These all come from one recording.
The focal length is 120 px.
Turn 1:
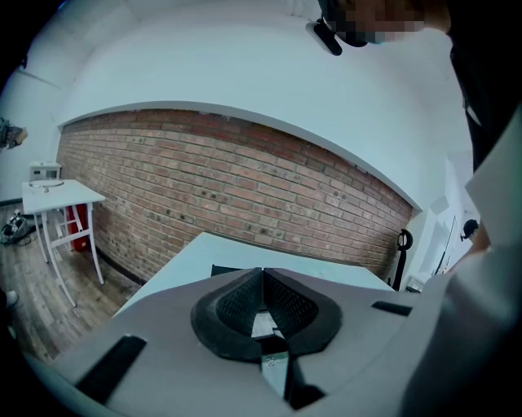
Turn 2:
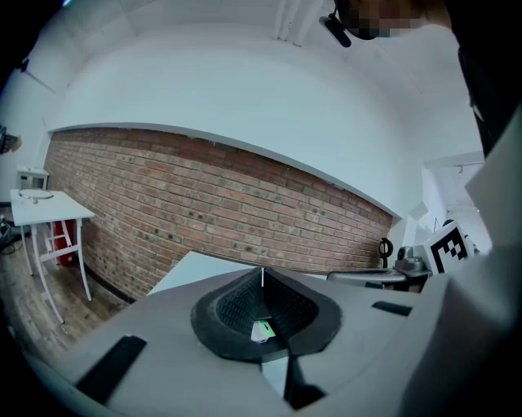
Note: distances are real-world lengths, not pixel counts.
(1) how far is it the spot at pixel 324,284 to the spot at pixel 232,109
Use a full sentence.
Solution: The distance of the spot at pixel 324,284 from the spot at pixel 232,109 is about 798 mm.
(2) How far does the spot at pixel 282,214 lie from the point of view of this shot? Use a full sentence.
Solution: From where the picture was taken, the spot at pixel 282,214 is about 769 mm away.
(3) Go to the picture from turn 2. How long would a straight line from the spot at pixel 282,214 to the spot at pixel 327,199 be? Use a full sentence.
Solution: The segment joining the spot at pixel 282,214 and the spot at pixel 327,199 has a length of 360 mm.
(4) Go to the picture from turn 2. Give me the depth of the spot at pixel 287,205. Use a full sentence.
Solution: The spot at pixel 287,205 sits 773 mm from the camera.
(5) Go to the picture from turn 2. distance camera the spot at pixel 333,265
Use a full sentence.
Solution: As far as I can tell, the spot at pixel 333,265 is 856 mm from the camera.
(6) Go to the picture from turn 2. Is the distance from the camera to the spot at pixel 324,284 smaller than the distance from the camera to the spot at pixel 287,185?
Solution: yes
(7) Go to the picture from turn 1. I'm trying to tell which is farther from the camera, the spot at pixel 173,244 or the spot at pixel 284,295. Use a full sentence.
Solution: Out of the spot at pixel 173,244 and the spot at pixel 284,295, the one further from the camera is the spot at pixel 173,244.
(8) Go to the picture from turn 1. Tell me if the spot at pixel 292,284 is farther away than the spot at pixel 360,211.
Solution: no
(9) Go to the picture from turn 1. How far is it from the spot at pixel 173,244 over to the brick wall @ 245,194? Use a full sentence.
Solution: distance from the spot at pixel 173,244 to the brick wall @ 245,194 is roughly 574 mm
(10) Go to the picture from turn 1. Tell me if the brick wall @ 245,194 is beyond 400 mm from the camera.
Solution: yes
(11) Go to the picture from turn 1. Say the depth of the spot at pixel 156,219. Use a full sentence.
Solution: The range from the camera to the spot at pixel 156,219 is 649 mm.
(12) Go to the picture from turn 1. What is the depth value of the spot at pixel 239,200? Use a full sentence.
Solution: Seen from the camera, the spot at pixel 239,200 lies at a depth of 675 mm.
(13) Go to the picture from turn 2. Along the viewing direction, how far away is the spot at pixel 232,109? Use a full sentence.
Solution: The estimated depth of the spot at pixel 232,109 from the camera is 557 mm.
